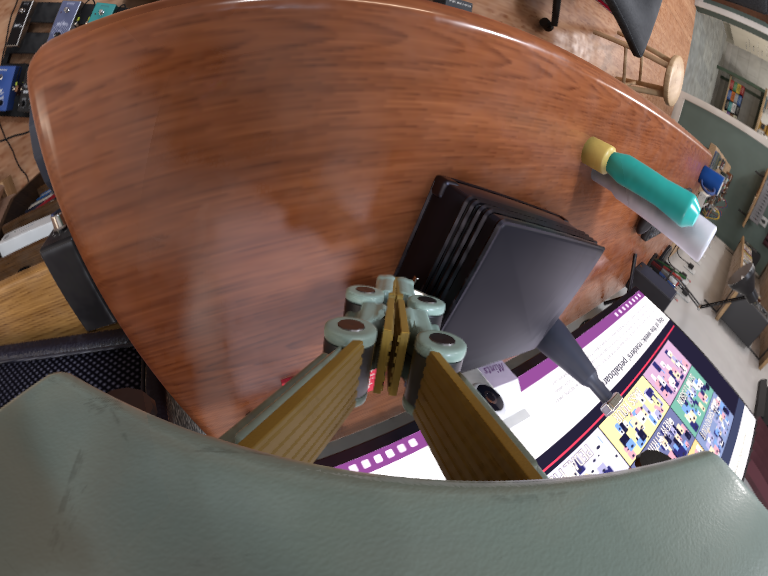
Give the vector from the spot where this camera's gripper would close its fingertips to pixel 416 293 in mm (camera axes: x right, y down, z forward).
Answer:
(17, -9, 18)

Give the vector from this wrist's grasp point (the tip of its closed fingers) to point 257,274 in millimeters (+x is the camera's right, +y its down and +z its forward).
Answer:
(-91, -22, 5)

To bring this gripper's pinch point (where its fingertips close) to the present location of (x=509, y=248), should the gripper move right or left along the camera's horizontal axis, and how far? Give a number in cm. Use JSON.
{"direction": "right", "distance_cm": 7.7}

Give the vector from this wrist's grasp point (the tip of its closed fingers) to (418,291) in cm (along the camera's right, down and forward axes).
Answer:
(1.9, -1.1, 1.7)

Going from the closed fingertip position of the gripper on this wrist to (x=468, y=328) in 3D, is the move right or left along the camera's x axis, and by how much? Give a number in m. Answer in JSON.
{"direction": "right", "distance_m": 0.060}

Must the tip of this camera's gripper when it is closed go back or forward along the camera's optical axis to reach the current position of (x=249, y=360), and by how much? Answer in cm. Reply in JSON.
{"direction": "forward", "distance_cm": 5.4}

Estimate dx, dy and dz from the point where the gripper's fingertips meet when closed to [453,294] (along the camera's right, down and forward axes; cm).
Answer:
(4.2, -0.9, 1.1)

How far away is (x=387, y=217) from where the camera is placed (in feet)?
0.744

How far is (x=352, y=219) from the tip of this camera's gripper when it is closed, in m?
0.067

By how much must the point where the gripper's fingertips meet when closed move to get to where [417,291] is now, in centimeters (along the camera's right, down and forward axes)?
(1.8, -1.1, 1.7)

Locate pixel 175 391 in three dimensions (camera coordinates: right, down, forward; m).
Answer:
(-0.189, 0.094, 0.233)

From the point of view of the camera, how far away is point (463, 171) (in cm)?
23.1

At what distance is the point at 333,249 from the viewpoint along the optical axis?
0.731 feet

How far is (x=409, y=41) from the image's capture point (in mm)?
146

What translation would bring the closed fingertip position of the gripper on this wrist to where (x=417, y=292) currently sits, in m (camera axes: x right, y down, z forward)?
(0.018, -0.010, 0.017)

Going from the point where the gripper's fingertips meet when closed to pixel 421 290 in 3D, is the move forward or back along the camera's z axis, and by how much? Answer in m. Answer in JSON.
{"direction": "forward", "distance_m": 0.036}

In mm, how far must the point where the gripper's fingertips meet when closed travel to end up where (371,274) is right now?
64
